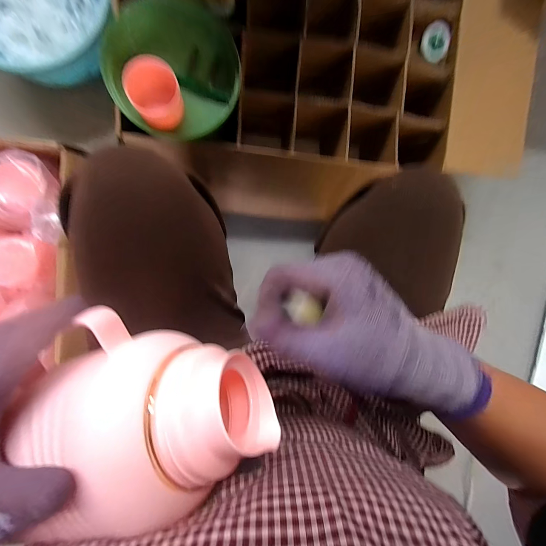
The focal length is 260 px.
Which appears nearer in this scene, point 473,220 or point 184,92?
point 184,92

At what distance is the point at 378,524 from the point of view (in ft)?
0.457

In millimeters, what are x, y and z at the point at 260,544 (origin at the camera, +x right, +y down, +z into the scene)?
(-7, 151, 143)

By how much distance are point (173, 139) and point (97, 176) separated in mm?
307

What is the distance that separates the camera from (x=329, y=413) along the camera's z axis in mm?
296

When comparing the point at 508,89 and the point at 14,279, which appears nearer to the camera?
the point at 14,279

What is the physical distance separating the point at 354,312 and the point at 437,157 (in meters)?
0.593

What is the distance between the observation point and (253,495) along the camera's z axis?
0.169 m

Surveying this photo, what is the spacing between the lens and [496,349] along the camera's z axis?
79.0 centimetres

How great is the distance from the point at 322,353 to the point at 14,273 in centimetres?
54.2

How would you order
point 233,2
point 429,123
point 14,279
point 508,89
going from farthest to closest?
point 508,89, point 429,123, point 233,2, point 14,279

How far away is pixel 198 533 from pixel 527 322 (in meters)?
1.003

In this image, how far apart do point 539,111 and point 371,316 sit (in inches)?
49.04

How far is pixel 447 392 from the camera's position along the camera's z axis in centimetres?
16.0

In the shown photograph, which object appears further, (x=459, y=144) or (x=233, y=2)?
(x=459, y=144)

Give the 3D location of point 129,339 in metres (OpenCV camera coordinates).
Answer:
(-0.104, 0.048, 0.187)

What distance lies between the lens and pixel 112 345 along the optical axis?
6.90 inches

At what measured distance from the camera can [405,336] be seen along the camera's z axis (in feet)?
0.496

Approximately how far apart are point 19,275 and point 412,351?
58.4 centimetres

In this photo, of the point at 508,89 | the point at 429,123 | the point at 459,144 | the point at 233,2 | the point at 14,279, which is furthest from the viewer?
the point at 459,144

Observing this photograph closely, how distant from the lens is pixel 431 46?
0.536 m

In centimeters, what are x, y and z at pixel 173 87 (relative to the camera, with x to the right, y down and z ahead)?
(-17.0, -31.5, 43.8)

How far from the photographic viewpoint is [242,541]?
0.144m
